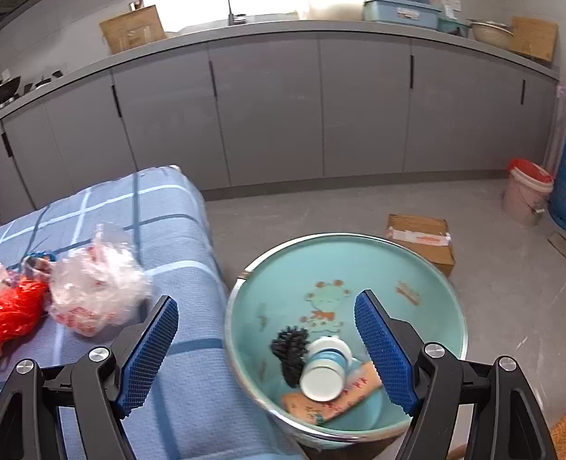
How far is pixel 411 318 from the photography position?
293mm

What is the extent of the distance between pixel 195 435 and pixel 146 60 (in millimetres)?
1185

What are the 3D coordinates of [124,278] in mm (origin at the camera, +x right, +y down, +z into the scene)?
(-130, 41, 206)

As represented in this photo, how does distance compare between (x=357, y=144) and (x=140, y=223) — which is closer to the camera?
(x=140, y=223)

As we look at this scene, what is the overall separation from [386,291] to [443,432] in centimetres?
28.9

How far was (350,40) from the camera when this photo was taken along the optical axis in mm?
900

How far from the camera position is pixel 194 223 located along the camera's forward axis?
14.46 inches

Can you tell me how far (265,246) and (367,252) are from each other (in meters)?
0.77

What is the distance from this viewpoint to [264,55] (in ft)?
3.03

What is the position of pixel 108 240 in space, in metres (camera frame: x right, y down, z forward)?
(-0.156, 0.010, 0.219)

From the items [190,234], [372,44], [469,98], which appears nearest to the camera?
[190,234]

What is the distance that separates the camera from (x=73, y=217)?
0.38m

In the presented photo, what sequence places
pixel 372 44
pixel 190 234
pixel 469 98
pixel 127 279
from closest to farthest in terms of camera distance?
pixel 127 279, pixel 190 234, pixel 372 44, pixel 469 98

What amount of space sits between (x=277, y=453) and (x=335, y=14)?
122.3 centimetres

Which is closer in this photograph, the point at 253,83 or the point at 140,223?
the point at 140,223

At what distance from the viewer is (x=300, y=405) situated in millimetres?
301

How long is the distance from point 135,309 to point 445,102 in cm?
139.4

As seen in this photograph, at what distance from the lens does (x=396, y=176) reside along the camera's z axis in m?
1.30

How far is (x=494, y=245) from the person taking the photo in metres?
0.96

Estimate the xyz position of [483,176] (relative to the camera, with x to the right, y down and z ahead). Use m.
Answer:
(1.181, -0.298, 1.325)

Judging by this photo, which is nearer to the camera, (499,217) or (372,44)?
(372,44)

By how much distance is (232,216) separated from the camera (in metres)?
1.23

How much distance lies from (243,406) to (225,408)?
14 mm
